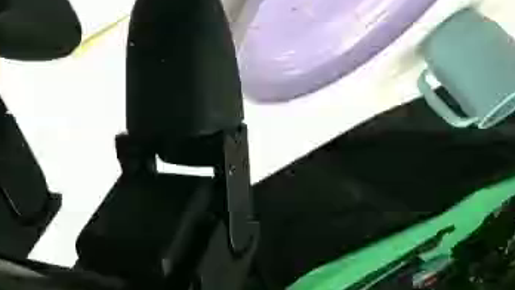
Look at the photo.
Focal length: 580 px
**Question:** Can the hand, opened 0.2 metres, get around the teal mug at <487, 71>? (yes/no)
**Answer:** Yes

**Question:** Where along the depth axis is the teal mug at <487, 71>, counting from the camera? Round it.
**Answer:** ~20 inches

